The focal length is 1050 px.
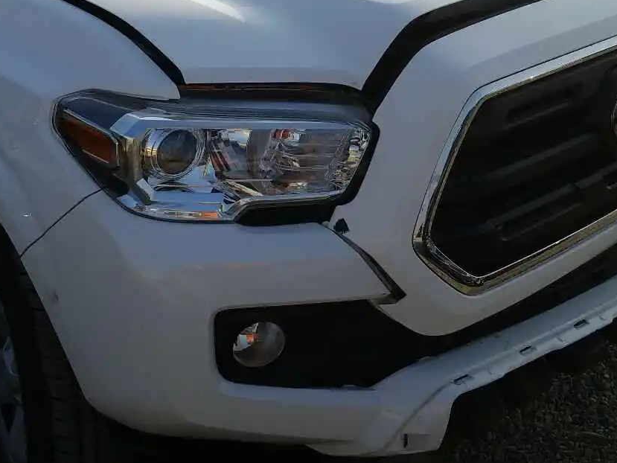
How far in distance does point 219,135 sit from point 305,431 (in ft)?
1.78

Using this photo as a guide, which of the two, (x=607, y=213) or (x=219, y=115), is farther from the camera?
(x=607, y=213)

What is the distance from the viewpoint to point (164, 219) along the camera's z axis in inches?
70.0

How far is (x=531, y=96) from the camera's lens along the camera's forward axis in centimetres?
189

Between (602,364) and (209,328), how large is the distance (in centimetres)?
162

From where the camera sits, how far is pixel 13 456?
238 centimetres

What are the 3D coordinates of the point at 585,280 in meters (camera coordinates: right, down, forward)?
(0.56, 0.10, 2.18)

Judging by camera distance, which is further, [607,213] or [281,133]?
[607,213]

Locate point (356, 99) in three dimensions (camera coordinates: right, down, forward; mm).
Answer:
(82, -227, 1805)

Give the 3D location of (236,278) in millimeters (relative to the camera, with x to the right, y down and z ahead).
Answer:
(-121, 79, 1766)

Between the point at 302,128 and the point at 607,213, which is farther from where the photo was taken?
the point at 607,213

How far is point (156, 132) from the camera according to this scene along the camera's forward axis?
70.4 inches

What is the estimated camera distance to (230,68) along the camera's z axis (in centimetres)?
180

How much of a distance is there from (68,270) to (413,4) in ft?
2.55

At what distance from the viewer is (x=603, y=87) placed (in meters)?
2.02

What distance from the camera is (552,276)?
207 centimetres

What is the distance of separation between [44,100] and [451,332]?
85 cm

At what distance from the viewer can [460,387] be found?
75.3 inches

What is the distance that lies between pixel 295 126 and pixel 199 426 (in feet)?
1.83

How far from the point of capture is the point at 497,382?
6.54 ft

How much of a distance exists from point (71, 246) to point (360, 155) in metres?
0.53
